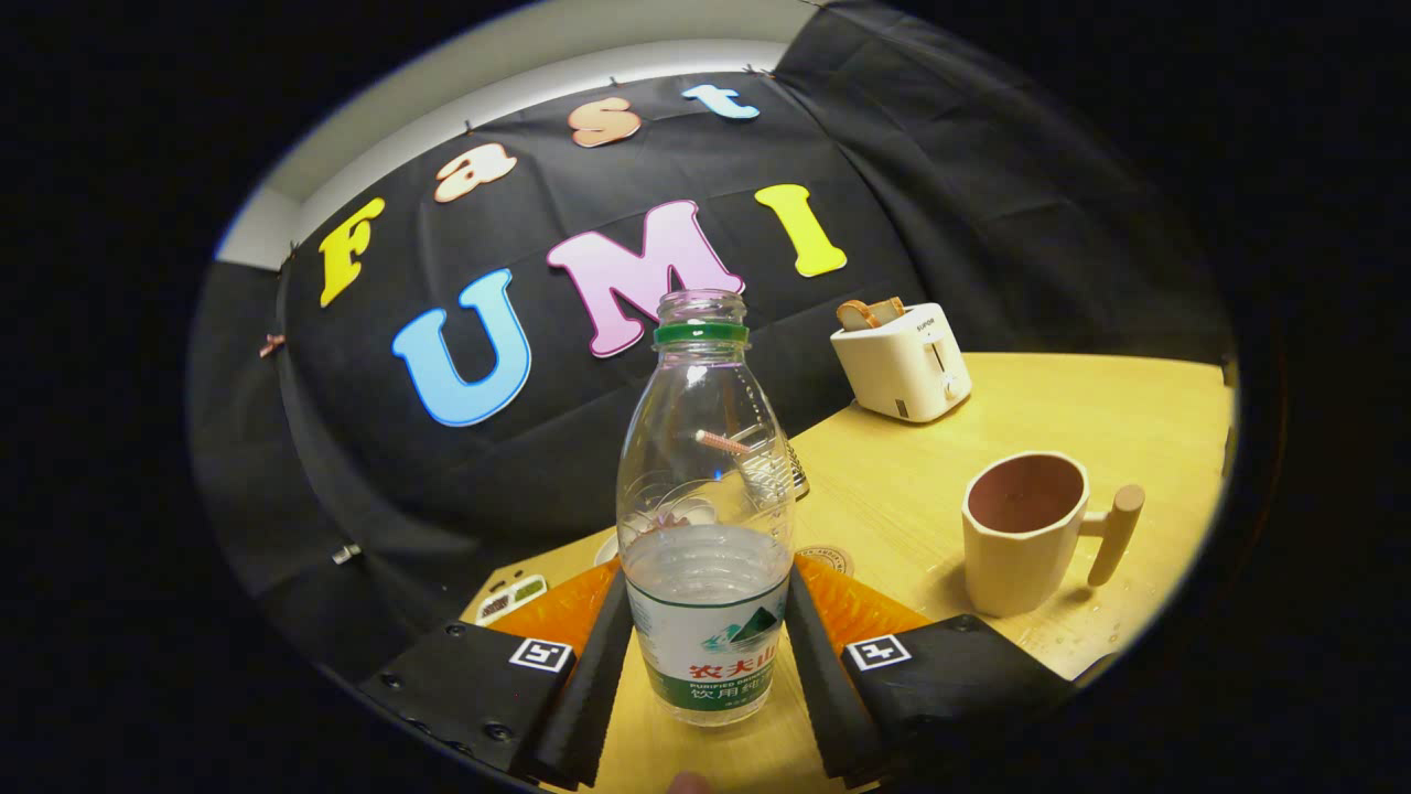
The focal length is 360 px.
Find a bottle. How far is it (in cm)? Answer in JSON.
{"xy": [702, 467], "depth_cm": 9.9}
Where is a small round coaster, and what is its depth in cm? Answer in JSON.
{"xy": [830, 555], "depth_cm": 31.5}
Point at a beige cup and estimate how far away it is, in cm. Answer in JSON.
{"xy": [1006, 555], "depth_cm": 12.2}
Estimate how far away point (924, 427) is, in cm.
46.0
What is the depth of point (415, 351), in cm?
55.3
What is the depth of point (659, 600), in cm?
9.7
